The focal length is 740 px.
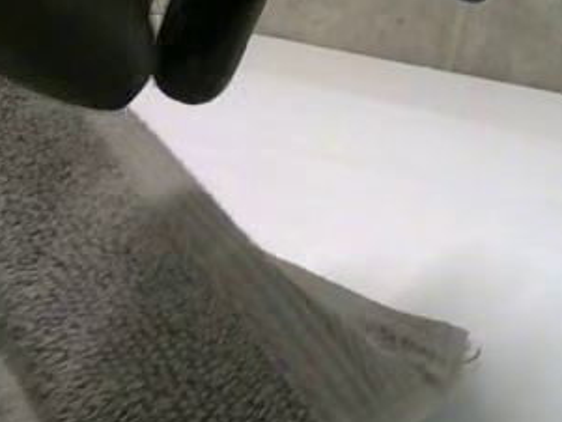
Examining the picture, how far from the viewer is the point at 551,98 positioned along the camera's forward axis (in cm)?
60.6

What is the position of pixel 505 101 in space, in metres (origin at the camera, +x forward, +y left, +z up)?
(0.580, -0.168, 0.084)

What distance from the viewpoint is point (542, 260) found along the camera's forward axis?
30.2 cm

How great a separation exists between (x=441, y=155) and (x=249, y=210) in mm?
151

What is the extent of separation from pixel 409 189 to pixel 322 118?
122 mm

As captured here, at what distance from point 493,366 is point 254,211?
0.122 metres

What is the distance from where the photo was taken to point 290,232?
0.296 metres

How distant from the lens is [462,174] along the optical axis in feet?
1.289

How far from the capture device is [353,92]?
54.9cm

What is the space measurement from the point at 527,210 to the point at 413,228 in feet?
0.233

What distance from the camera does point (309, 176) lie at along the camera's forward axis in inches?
14.22

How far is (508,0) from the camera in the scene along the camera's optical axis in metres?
0.629

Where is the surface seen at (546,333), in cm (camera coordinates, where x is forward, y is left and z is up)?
(24.9, -8.3, -3.8)

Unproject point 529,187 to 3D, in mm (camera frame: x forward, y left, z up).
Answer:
(387, -122, 12)

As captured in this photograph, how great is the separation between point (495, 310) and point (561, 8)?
431 mm

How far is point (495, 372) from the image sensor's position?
0.727 ft

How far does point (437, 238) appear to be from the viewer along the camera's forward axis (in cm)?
31.0
